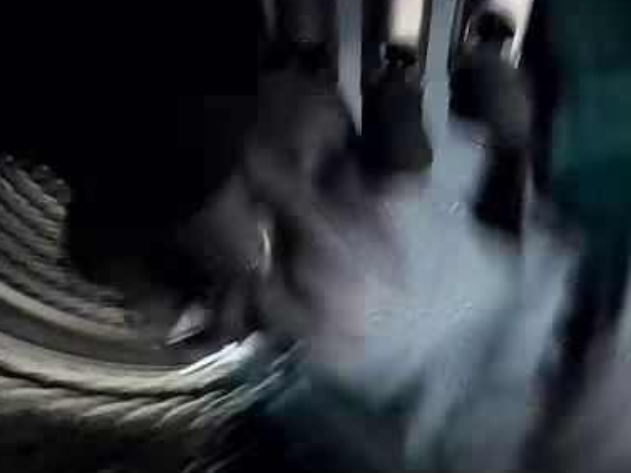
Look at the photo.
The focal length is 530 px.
What distance separates point column 389, row 320 from the camera?
Point column 389, row 320 has a depth from the camera of 7.9 cm.
Give the 3D distance separating point column 529, row 224 and point column 29, row 179.
Between point column 529, row 224 and point column 29, row 179, the distance is 8.7 cm.
So how far away from us is point column 529, row 224 in this picture?
From where the picture was taken, point column 529, row 224 is about 10.5 cm away.
Tell me if point column 29, row 179 is beyond 4 cm from the camera.
yes
Give me the range from the camera to point column 357, row 415.
The distance between the camera and point column 357, row 415 comes out to 6.5 cm.
Quick one: depth of point column 92, row 398?
The distance between the lens and point column 92, row 398 is 6.2 cm.
